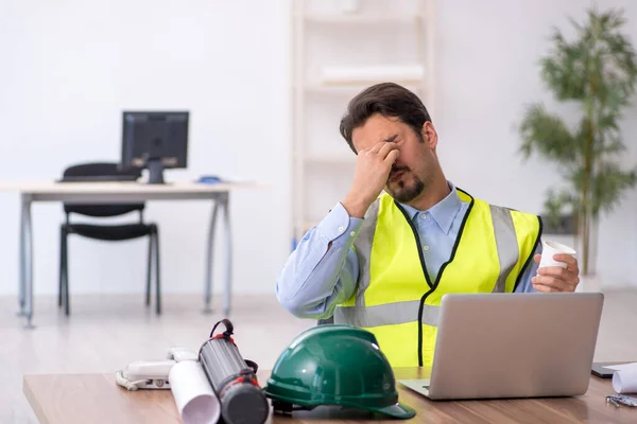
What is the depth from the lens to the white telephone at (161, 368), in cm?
375.2
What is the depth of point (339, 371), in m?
3.380
